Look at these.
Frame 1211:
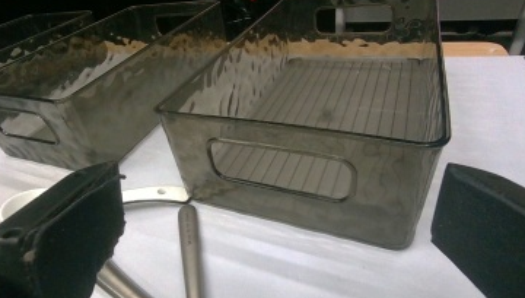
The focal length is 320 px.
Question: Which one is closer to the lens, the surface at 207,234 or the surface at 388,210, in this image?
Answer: the surface at 388,210

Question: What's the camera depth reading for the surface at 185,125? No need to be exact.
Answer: 0.18 m

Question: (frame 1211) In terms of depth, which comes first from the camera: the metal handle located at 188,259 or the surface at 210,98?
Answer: the metal handle located at 188,259

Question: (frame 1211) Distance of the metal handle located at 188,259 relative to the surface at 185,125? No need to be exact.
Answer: 0.08 m

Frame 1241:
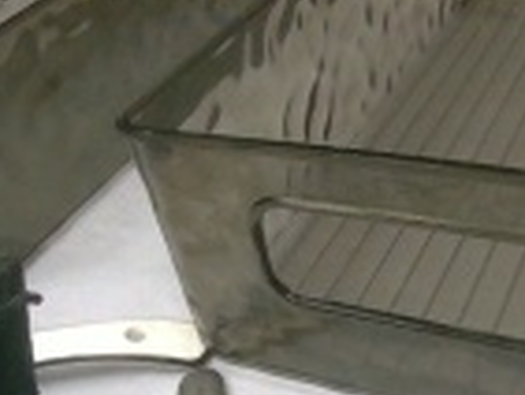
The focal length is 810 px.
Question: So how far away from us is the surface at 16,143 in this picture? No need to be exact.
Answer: 0.28 m

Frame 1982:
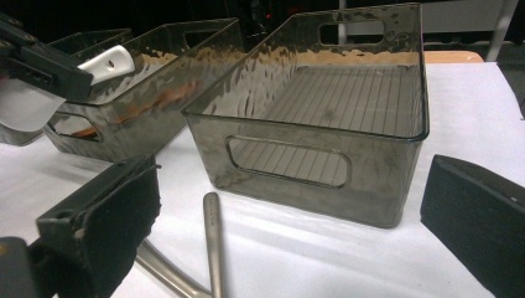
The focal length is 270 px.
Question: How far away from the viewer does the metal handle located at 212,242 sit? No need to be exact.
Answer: 0.19 m

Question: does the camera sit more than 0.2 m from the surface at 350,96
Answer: yes

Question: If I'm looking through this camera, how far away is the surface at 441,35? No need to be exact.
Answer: 1.72 m

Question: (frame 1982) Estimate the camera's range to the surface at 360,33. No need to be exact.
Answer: 1.65 m

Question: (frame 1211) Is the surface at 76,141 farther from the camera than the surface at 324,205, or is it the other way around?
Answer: the surface at 76,141

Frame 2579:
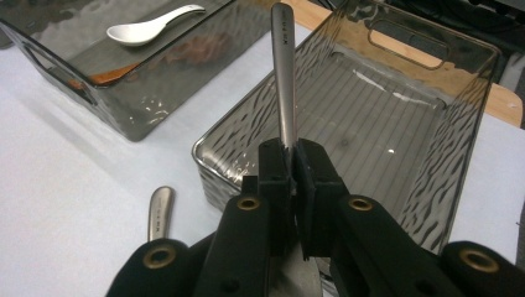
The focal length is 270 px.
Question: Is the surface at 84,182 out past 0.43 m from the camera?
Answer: no

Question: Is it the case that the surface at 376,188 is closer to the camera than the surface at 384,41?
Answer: yes

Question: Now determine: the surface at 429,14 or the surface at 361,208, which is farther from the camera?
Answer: the surface at 429,14

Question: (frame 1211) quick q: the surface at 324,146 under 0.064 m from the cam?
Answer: no

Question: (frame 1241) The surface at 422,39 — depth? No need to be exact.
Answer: 0.36 m

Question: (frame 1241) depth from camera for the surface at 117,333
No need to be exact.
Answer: 0.23 m

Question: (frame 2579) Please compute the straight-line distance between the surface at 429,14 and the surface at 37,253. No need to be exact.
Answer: 1.98 m

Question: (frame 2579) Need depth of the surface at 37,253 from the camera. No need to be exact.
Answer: 0.20 m

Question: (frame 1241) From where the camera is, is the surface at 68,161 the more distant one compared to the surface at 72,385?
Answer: yes

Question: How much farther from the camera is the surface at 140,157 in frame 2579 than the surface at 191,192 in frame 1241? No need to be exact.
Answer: 0.06 m

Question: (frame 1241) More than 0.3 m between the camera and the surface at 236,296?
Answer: no

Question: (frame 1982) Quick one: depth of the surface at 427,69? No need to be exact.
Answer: 0.34 m

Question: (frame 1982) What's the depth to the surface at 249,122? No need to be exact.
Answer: 0.17 m

